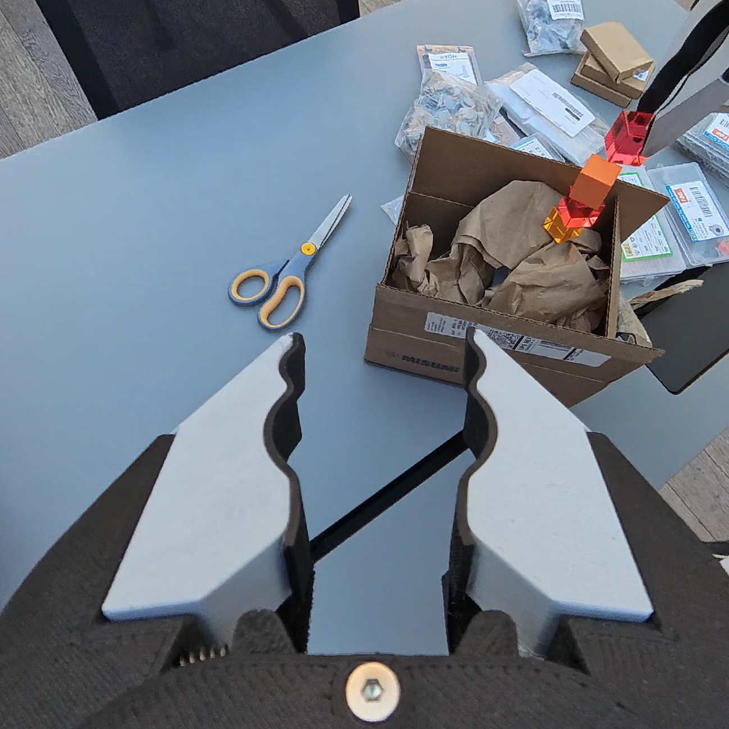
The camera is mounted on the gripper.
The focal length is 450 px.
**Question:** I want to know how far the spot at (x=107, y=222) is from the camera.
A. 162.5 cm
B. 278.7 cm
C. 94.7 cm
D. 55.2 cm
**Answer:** D.

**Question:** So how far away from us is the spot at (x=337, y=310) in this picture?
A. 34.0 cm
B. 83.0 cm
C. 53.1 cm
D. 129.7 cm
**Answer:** C.

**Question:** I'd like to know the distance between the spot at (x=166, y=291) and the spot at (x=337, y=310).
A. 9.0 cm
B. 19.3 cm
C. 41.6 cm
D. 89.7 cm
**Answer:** B.

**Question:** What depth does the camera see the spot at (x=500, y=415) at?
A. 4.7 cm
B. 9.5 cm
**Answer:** B.

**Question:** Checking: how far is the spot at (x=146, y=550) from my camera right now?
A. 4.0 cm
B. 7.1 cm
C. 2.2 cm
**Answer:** B.

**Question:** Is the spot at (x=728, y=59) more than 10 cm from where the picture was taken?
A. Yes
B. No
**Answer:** A.

